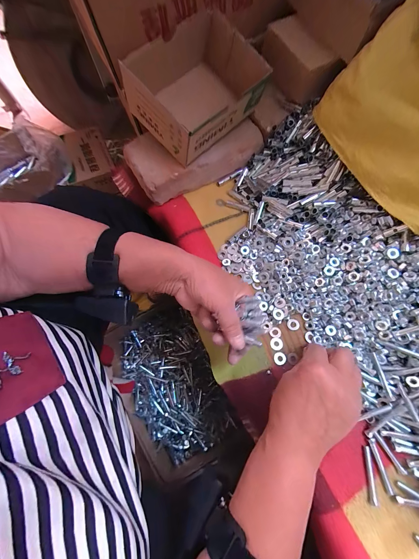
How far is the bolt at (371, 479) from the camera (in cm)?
27.5
